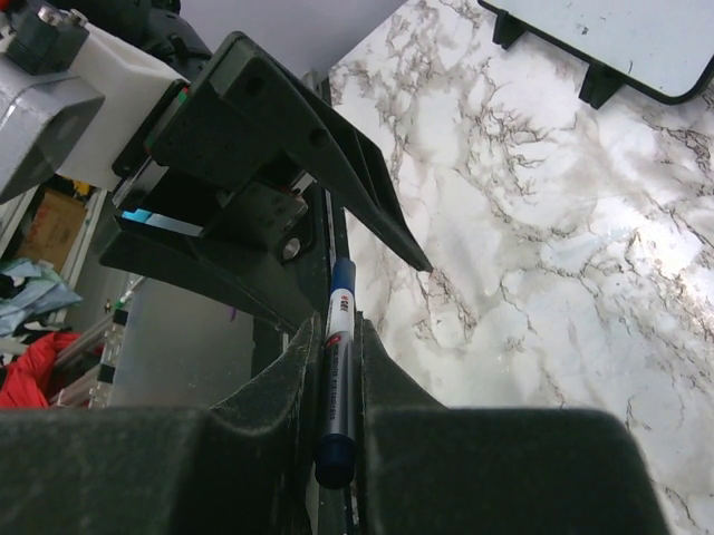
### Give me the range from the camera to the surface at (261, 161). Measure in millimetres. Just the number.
204

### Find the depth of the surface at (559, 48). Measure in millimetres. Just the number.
381

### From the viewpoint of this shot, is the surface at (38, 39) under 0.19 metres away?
yep

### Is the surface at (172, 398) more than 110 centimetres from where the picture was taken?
nope

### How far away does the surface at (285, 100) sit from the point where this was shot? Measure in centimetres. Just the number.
16.6

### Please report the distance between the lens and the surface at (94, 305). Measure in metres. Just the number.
1.947

